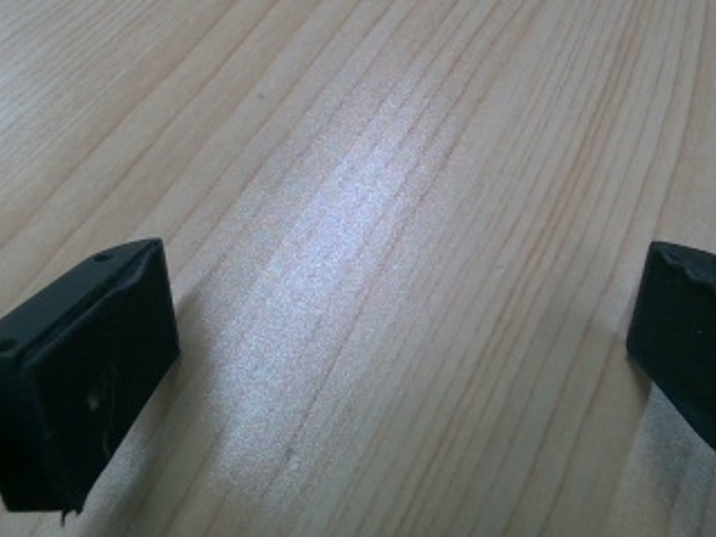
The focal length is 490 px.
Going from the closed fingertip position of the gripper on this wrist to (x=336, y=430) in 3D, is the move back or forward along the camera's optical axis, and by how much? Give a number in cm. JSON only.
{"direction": "back", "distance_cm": 2.2}

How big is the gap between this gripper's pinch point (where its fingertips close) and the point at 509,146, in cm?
4.3

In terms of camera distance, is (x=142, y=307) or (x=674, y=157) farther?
(x=674, y=157)

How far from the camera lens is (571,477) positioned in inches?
3.43

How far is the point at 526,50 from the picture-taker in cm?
12.8

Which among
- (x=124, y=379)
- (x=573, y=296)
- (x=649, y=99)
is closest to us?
(x=124, y=379)

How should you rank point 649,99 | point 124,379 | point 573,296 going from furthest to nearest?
point 649,99 → point 573,296 → point 124,379

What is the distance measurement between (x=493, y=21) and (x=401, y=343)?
9.4 centimetres

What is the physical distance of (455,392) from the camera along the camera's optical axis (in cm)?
9.3

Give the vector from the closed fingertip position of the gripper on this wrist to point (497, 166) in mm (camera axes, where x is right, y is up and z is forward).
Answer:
(20, 30, 1)

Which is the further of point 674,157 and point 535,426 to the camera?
point 674,157

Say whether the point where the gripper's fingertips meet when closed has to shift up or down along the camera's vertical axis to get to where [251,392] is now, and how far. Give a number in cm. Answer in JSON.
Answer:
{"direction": "down", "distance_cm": 1.7}

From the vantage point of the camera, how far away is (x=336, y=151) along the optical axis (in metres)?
0.115

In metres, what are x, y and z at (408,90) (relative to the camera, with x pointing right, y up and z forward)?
(0.013, 0.045, 0.122)

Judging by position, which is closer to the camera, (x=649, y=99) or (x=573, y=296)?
(x=573, y=296)

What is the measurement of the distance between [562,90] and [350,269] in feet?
0.241

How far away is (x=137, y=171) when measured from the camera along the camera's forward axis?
0.370ft

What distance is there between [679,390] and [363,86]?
0.095 m

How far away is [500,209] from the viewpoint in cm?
10.9

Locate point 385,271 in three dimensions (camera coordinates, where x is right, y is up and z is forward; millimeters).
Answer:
(6, -1, 103)

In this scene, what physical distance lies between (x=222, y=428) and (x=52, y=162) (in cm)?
7.5

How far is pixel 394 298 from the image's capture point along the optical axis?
101mm

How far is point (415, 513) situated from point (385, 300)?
0.131ft

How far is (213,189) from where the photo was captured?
0.111 m

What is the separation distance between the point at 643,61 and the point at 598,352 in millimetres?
83

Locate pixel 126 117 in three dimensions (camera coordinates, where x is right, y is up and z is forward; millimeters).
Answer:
(-56, 37, 119)

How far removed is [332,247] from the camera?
0.105 meters
